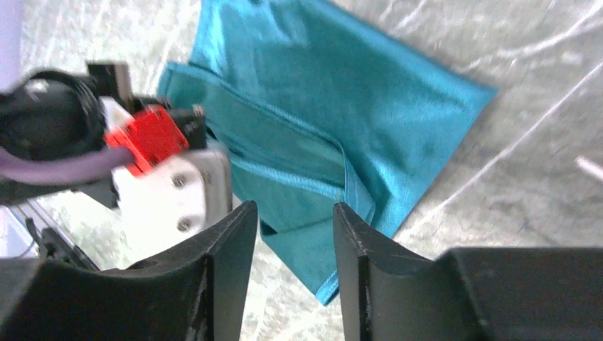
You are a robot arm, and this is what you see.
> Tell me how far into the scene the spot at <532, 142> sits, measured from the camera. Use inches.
6.7 inches
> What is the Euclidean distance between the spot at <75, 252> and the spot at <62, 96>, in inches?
16.2 inches
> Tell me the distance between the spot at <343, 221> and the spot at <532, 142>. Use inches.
5.1 inches
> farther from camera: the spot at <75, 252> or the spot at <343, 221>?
the spot at <75, 252>
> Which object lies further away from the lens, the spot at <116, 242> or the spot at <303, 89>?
the spot at <116, 242>
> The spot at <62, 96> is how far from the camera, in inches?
6.2 inches
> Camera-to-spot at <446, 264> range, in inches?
1.5 inches
